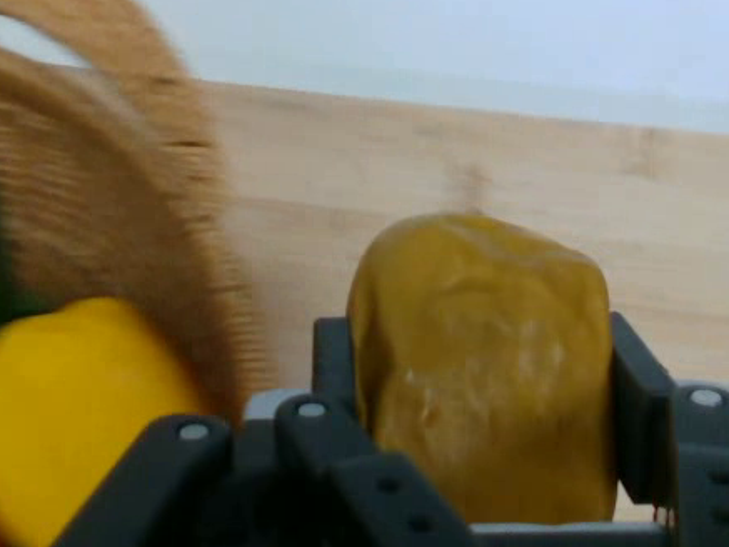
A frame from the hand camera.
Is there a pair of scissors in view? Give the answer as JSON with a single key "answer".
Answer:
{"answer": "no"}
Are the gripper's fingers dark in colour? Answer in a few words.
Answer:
Yes, they're black.
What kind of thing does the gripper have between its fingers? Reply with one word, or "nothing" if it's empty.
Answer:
Pepper
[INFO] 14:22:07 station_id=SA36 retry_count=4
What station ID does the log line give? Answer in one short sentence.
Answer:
The station ID is SA36.
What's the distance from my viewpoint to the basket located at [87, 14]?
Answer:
26.8 cm.
